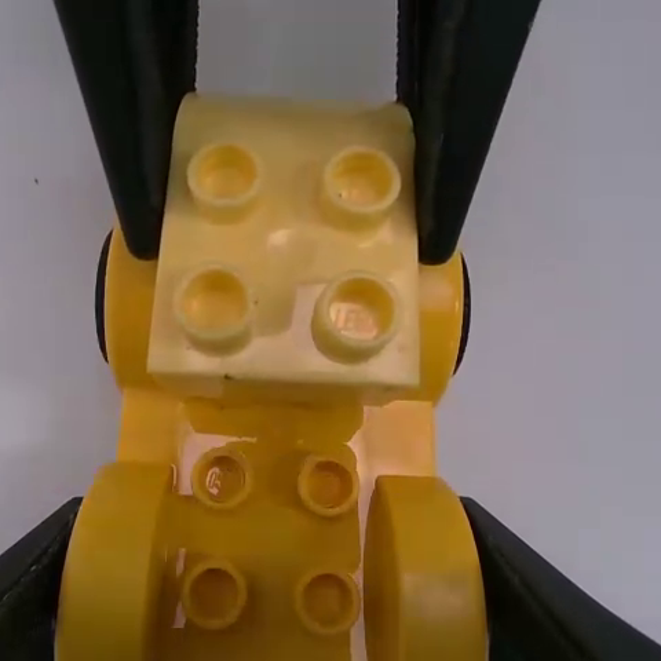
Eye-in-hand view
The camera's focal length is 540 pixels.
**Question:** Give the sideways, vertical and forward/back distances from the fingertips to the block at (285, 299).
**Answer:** Right 0.003 metres; up 0.048 metres; back 0.009 metres

